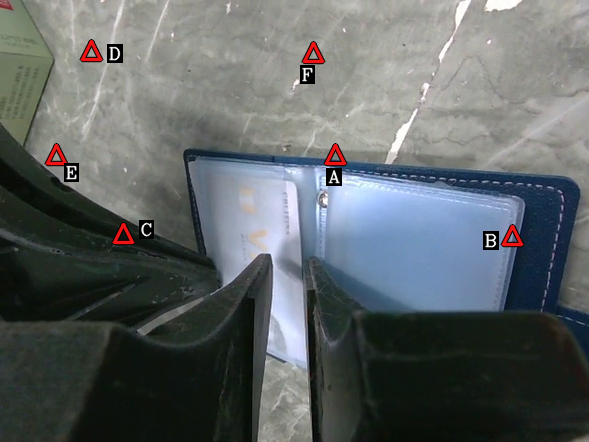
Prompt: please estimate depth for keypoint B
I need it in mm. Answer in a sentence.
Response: Its depth is about 109mm.

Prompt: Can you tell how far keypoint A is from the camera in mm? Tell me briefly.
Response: 142mm from the camera.

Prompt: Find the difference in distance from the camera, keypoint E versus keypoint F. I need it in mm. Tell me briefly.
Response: Just about 132mm.

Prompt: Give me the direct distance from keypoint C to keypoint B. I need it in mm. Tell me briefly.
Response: ~149mm

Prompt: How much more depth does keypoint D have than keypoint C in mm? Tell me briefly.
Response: Something like 56mm.

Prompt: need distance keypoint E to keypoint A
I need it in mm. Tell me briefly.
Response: Estimated: 235mm.

